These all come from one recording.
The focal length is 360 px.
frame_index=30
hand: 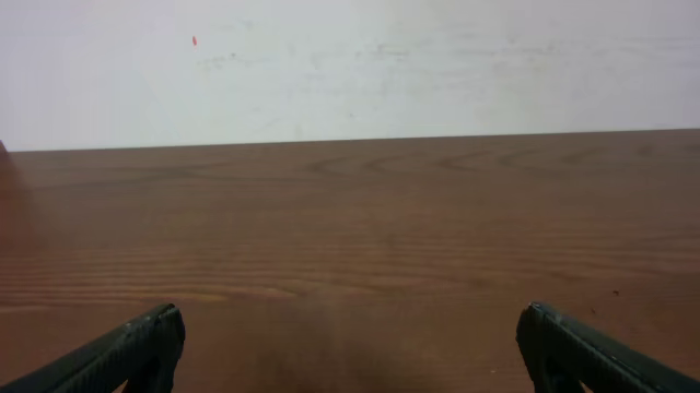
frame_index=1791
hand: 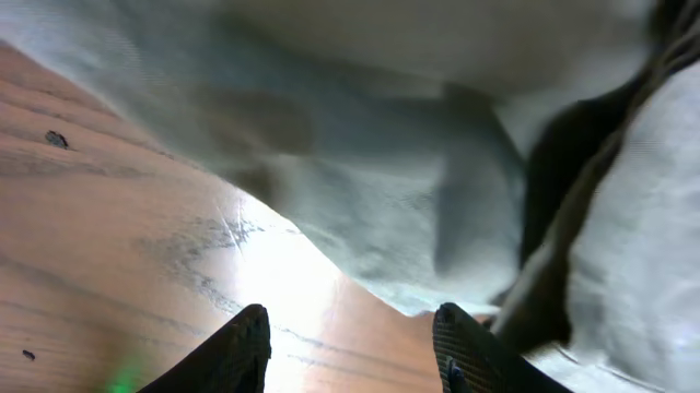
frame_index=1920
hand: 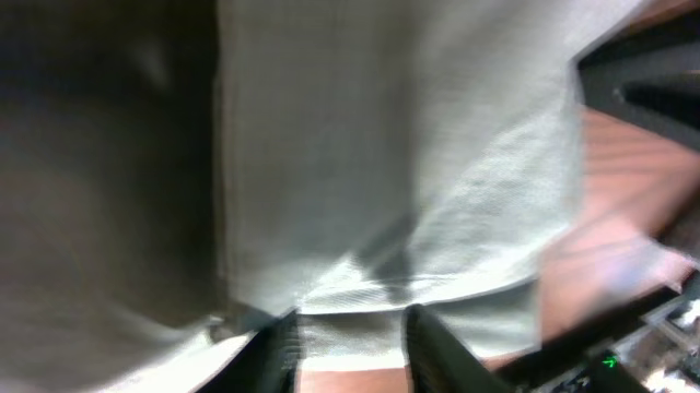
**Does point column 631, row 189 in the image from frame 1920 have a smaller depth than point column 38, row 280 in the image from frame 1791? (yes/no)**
no

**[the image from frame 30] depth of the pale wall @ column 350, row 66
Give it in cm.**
54.6 centimetres

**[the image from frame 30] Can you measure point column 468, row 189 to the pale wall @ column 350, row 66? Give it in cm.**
25.9 centimetres

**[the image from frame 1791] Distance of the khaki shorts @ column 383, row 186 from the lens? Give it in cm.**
12.8 centimetres

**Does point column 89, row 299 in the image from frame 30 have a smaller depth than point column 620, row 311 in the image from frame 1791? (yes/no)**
no

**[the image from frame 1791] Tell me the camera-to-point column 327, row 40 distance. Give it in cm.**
10.5 centimetres

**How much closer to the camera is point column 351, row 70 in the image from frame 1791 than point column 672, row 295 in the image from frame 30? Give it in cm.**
20.5 centimetres

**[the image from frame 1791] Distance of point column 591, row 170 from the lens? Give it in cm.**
12.7 centimetres

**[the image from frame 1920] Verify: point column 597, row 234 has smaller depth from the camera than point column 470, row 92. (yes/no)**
no

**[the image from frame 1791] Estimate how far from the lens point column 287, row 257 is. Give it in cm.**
14.2 centimetres

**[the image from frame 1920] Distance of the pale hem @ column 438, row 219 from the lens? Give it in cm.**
13.4 centimetres

